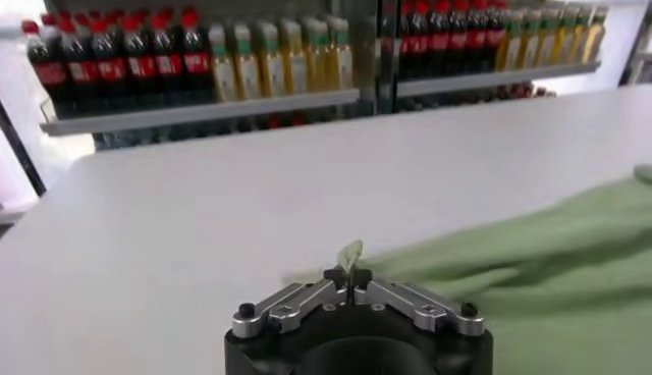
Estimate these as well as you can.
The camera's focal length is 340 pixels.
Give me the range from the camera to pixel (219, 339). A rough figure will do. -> 24cm
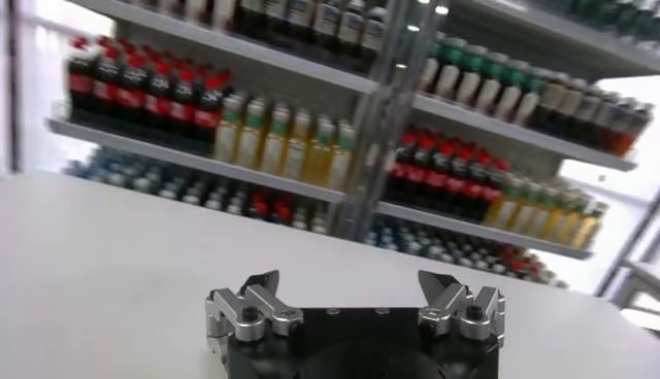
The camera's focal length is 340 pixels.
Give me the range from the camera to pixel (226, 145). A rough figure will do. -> 103cm
